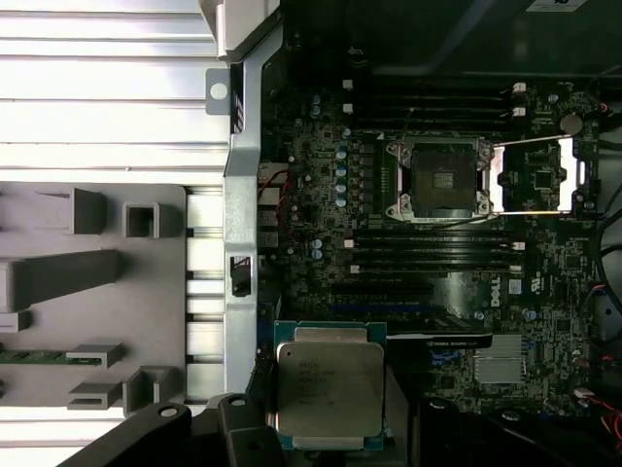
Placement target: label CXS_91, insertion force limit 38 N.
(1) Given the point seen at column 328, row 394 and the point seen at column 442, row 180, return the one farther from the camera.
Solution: The point seen at column 442, row 180 is deeper.
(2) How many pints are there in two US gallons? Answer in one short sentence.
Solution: There are 16 US pints in two US gallons.
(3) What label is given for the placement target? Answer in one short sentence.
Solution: The placement target is labelled CXS_91.
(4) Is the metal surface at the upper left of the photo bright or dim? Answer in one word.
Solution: Bright
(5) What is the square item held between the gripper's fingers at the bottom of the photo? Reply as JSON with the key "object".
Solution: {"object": "computer processor"}
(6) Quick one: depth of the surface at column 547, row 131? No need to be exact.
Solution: Roughly 34 centimetres.
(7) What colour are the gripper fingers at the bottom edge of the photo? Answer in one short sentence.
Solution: The gripper fingers are black.
